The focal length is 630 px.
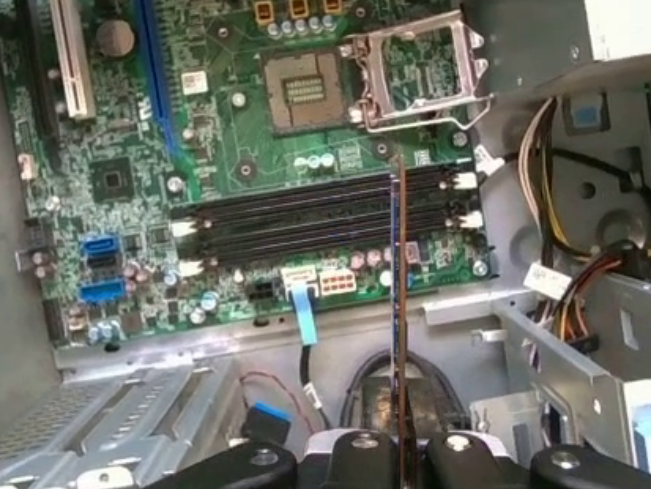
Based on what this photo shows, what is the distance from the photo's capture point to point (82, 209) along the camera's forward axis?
34.2 centimetres

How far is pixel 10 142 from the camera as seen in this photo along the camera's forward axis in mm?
339

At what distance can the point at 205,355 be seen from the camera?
1.183ft

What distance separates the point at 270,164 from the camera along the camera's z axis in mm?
339

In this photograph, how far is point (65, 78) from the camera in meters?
0.32

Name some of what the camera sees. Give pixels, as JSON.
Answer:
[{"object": "ram", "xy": [399, 295]}]

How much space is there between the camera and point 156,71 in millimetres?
325

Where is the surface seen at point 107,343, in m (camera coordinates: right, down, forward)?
(-0.119, 0.053, 0.349)

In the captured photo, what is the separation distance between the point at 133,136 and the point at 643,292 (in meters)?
0.27

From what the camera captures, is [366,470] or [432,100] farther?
[432,100]

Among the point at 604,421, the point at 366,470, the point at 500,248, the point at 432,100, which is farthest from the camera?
the point at 500,248

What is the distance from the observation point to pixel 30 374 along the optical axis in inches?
12.90

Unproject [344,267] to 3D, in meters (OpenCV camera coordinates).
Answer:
(0.011, 0.012, 0.342)

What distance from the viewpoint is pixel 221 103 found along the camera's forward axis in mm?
336

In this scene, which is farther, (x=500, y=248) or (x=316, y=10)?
(x=500, y=248)

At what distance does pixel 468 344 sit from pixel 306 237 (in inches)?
4.52

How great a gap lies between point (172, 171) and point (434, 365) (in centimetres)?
18.4

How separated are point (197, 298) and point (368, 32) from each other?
17.2 cm
